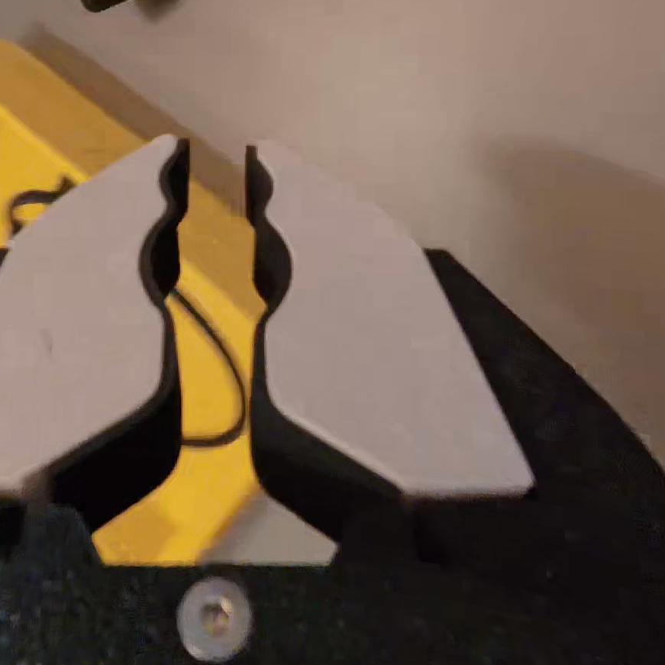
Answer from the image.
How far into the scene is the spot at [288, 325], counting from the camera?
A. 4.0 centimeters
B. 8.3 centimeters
B
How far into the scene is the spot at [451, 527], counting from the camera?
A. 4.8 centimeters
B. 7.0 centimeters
B
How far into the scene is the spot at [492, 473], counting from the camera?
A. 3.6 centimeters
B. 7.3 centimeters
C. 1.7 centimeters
B
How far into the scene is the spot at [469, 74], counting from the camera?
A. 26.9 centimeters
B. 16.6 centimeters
A
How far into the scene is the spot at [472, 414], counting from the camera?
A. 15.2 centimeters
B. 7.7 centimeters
B
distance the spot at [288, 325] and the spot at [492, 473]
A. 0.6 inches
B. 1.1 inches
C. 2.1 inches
B
